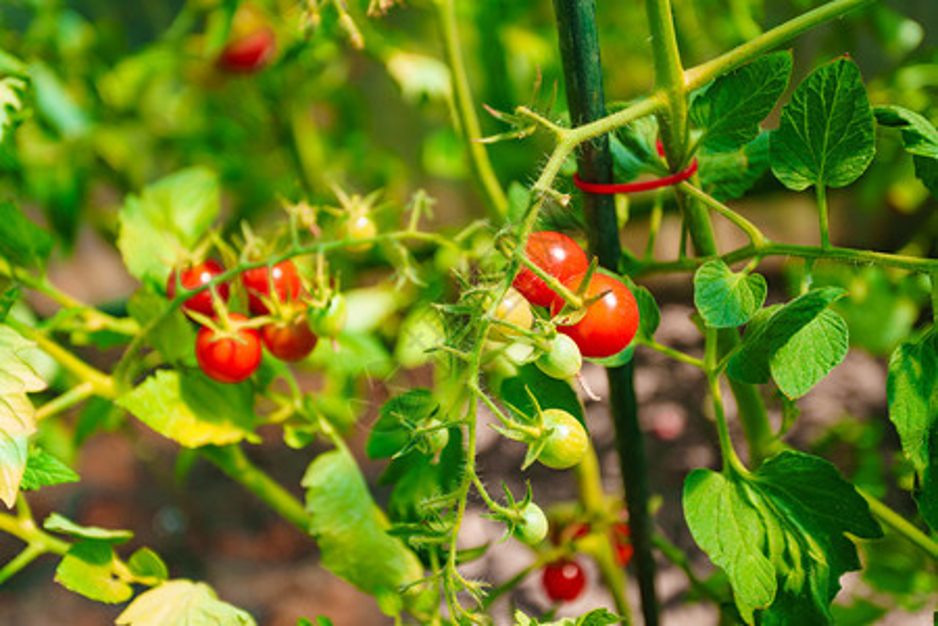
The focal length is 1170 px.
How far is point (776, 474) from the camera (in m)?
0.371
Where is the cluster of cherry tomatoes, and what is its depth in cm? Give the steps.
Pixel: (263, 328)
Edge pixels: (167, 297), (342, 322)
Size in pixels = √((342 − 167)² + (322 − 297)²) = 177 px
Actual size ≈ 6.5 cm
Distance from the camera = focal length × actual size / size in pixels = 1170 × 6.5 / 177 = 43.0 cm
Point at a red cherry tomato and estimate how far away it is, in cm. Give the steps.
Pixel: (603, 318)
Edge pixels: (601, 357), (605, 274)
Size in pixels = √((605 − 601)² + (357 − 274)²) = 83 px
Actual size ≈ 2.5 cm
Distance from the camera = focal length × actual size / size in pixels = 1170 × 2.5 / 83 = 35.2 cm
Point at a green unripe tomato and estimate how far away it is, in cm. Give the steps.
Pixel: (563, 441)
Edge pixels: (563, 412), (563, 468)
Size in pixels = 468 − 412 = 56 px
Actual size ≈ 1.6 cm
Distance from the camera = focal length × actual size / size in pixels = 1170 × 1.6 / 56 = 33.4 cm
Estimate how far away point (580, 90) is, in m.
0.374
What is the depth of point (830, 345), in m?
0.344
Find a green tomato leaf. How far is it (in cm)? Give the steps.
Pixel: (357, 531)
Edge pixels: (315, 460), (401, 608)
Size in pixels = √((401 − 315)² + (608 − 460)²) = 171 px
Actual size ≈ 6.5 cm
Distance from the camera = focal length × actual size / size in pixels = 1170 × 6.5 / 171 = 44.5 cm
